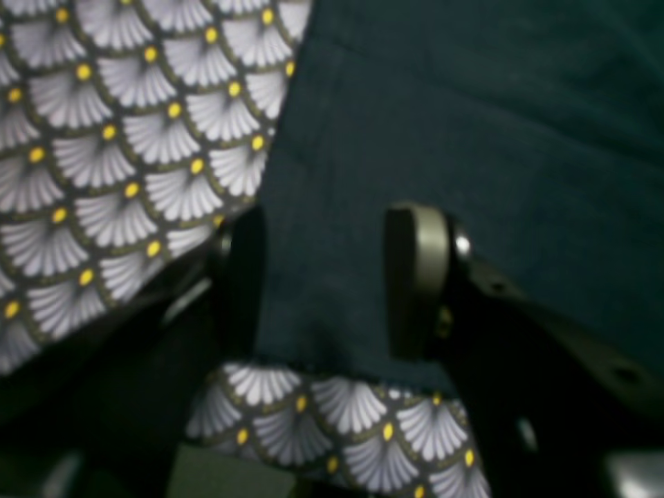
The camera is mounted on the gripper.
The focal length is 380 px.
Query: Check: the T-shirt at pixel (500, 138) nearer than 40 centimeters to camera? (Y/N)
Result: Y
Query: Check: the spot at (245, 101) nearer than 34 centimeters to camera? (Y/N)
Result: Y
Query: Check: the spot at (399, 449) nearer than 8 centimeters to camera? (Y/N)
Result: N
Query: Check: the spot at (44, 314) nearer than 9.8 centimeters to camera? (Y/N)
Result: N
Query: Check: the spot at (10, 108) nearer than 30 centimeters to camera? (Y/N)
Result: Y
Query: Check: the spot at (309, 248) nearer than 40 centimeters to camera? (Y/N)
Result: Y
